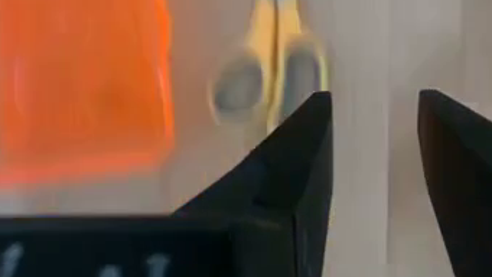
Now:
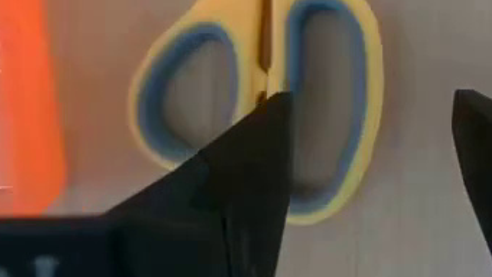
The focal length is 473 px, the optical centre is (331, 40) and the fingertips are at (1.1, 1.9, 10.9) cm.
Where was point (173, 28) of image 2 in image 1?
[231, 53]
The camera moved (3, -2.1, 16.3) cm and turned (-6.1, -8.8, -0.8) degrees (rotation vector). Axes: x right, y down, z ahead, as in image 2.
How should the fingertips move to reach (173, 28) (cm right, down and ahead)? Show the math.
In image 1: (231, 53)
Lens distortion: small
With the camera's turn undone = (231, 53) rotated by (6.1, 8.8, 0.8) degrees = (305, 2)
Shift in x = 305 - 173 = 132 px
Pixels from centre = 305 - 331 = -26 px
Depth = (focal length × move right - pixels from centre × move ahead) / shift = (473 × 3 - (-26) × 16.3) / 132 = (1419 - (-423.8)) / 132 = 1842.8 / 132 = 14.0 cm
Right of the camera = (x - centre x) × depth / focal length = (173 - 331) × 14.0 / 473 = -4.7 cm
Down from the camera = (y - centre y) × depth / focal length = (28 - 40) × 14.0 / 473 = -0.4 cm
From the fingertips = (right, down, depth) - fingertips = (-4.7, -0.4, 14.0) - (1.1, 1.9, 10.9) = (-5.8, -2.3, 3.1) cm
Would closing now pinch that exact spot? no
